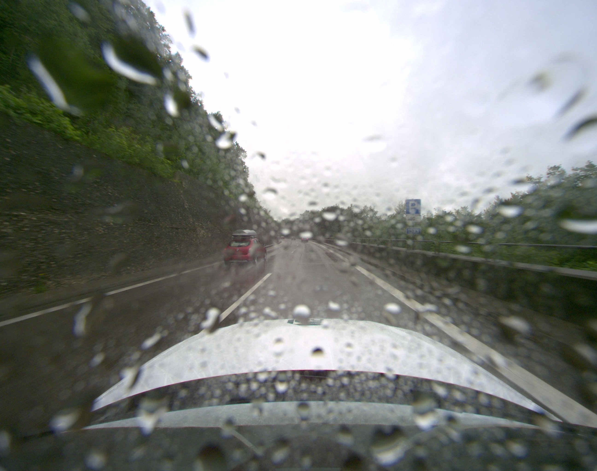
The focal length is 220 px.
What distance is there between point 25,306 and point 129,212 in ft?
18.6

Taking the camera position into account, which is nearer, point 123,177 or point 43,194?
point 43,194

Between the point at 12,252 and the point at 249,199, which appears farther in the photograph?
the point at 249,199

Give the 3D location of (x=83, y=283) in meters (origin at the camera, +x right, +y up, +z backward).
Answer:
(-6.92, -1.54, -7.06)

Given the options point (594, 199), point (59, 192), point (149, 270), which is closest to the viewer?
point (59, 192)

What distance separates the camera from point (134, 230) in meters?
10.1

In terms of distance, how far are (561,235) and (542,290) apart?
1877 centimetres

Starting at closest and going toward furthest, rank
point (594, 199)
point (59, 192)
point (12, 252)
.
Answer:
1. point (12, 252)
2. point (59, 192)
3. point (594, 199)

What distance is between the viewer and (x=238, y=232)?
10846mm

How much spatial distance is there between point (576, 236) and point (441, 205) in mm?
16141

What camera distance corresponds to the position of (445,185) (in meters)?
8.39

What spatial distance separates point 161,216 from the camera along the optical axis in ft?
39.3

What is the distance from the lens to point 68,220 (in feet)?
23.7

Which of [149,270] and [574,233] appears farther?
[574,233]

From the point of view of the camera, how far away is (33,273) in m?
5.91

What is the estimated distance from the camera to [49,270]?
20.4 feet

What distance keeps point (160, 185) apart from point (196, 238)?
3.87 m

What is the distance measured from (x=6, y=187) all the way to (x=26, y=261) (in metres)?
2.01

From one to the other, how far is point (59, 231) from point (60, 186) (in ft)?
5.13

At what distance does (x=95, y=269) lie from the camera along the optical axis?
24.9 feet

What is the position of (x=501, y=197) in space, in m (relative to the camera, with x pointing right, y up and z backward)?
(31.41, 5.66, -35.33)

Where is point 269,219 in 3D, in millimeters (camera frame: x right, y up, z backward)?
(-8609, 3930, -58657)

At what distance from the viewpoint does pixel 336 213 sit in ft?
247
